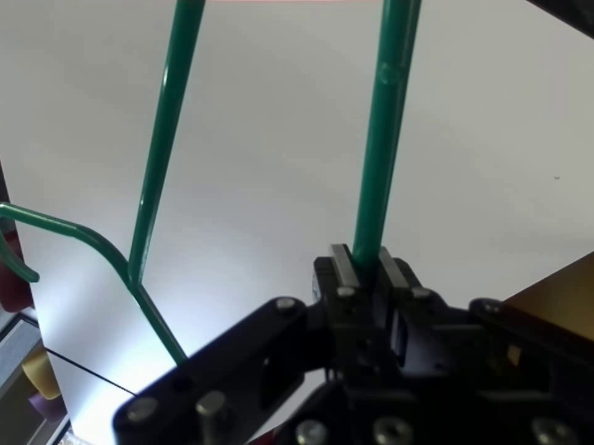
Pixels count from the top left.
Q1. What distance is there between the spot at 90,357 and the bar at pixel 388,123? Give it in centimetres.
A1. I'd say 140.5 cm.

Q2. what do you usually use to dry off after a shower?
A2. A towel

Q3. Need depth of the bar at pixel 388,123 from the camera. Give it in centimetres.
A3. Looks like 13.2 cm.

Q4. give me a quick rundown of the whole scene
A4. A black gripper with metal screws reaches in from the bottom and lines up with a green rod. More green rod, including a curved piece, runs along the left. Behind it is a pale surface with a bright glare, with a few colored items at the lower left edge.

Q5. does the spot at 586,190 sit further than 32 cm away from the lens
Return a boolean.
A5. True

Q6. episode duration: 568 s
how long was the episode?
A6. The episode lasted 568 s.

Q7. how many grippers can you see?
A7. There is one gripper in view.

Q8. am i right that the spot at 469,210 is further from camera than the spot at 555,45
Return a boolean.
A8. True

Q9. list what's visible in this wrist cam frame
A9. A black gripper, green coated wire or rod pieces, a pale shiny surface, a brownish panel at the right edge, and some colored objects at the lower left.

